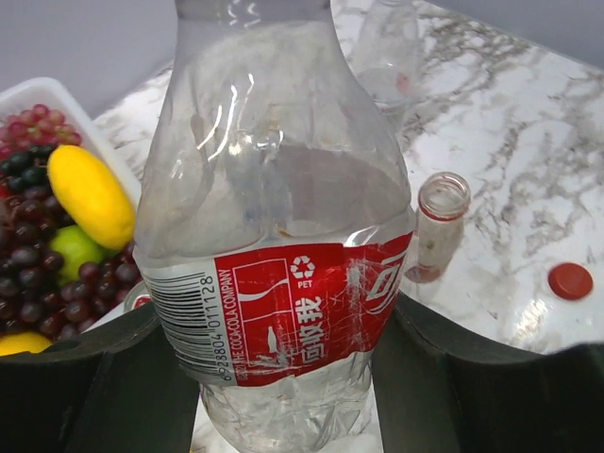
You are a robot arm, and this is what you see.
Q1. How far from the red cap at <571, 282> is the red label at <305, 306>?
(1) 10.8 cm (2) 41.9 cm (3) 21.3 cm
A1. (2)

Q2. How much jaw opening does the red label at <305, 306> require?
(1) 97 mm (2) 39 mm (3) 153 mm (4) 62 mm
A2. (2)

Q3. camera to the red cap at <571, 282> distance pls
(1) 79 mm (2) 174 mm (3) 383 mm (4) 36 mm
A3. (3)

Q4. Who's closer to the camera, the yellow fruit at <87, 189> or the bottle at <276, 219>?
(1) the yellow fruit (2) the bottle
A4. (2)

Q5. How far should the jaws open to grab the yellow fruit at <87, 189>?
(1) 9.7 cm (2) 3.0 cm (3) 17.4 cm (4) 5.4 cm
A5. (4)

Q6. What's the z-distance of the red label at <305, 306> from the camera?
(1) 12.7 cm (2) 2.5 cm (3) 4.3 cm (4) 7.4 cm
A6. (4)

